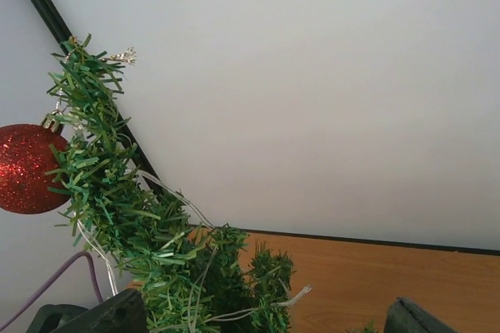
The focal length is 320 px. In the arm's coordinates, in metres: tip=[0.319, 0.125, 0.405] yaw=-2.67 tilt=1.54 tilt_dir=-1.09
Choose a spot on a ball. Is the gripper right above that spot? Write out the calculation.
Ball: pixel (25, 169)
Going straight down, the gripper lands: below the picture
Offset right in the picture ≈ -0.113 m
Offset up in the picture ≈ 0.076 m
Picture right, in the arm's axes = (cos(yaw), sin(yaw)) = (cos(-2.67), sin(-2.67)) = (-0.891, -0.454)
Picture up, in the arm's axes = (-sin(yaw), cos(yaw)) = (0.454, -0.891)
Move = offset right × picture right + offset up × picture up = -0.113 × (-0.891, -0.454) + 0.076 × (0.454, -0.891) = (0.135, -0.016) m
Target = tip + move = (0.319, 0.125) + (0.135, -0.016) = (0.454, 0.109) m
Distance to move = √(0.135² + (-0.016)²) = 0.136 m
Lined up (within 0.02 m)? 0.136 ≥ 0.02, so no
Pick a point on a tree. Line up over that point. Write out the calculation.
Tree: pixel (166, 249)
Going straight down, the gripper lands: below the picture
Offset right in the picture ≈ -0.073 m
Offset up in the picture ≈ 0.084 m
Picture right, in the arm's axes = (cos(yaw), sin(yaw)) = (cos(-2.67), sin(-2.67)) = (-0.891, -0.454)
Picture up, in the arm's axes = (-sin(yaw), cos(yaw)) = (0.454, -0.891)
Move = offset right × picture right + offset up × picture up = -0.073 × (-0.891, -0.454) + 0.084 × (0.454, -0.891) = (0.103, -0.042) m
Target = tip + move = (0.319, 0.125) + (0.103, -0.042) = (0.422, 0.083) m
Distance to move = √(0.103² + (-0.042)²) = 0.111 m
Already lined up (within 0.02 m)? 0.111 ≥ 0.02, so no
